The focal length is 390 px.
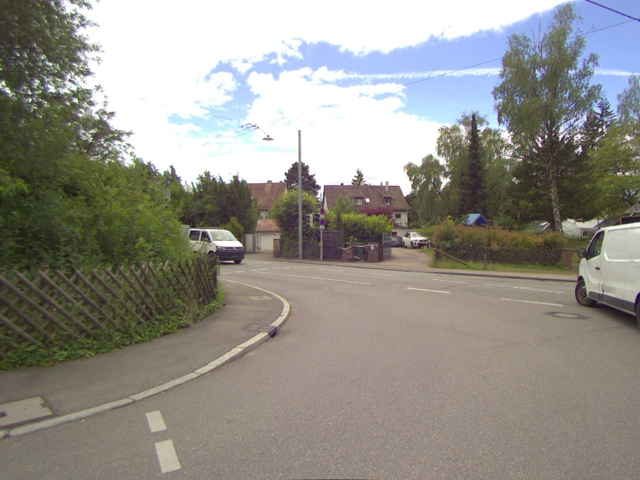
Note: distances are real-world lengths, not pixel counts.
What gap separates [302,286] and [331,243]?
1327cm

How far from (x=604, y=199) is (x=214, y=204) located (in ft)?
115

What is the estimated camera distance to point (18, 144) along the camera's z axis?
7.00 meters

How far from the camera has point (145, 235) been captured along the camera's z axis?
810 cm

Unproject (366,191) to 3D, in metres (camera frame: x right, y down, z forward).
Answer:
(8.61, -8.63, 72.81)

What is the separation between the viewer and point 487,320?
742cm

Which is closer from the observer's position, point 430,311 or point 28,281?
point 28,281

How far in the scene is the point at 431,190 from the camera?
163 feet

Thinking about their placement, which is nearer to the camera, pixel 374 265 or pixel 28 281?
pixel 28 281

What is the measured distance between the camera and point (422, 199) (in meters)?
52.5

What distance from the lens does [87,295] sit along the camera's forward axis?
593 centimetres

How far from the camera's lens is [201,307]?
7.76 m

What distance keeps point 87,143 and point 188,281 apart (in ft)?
32.3

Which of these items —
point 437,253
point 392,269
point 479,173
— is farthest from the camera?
point 479,173

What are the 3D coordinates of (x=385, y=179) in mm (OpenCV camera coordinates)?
(12416, -10981, 73685)

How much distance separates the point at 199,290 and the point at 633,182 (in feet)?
122

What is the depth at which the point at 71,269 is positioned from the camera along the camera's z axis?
608 centimetres

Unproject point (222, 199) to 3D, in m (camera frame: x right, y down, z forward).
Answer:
(-8.68, -3.43, 35.48)

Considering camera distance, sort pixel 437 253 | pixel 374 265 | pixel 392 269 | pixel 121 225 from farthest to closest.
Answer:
1. pixel 437 253
2. pixel 374 265
3. pixel 392 269
4. pixel 121 225

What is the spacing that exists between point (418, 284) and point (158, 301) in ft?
27.9

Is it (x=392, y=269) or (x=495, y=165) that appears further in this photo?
(x=495, y=165)

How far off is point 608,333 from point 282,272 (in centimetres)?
1200

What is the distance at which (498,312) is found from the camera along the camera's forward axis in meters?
8.19
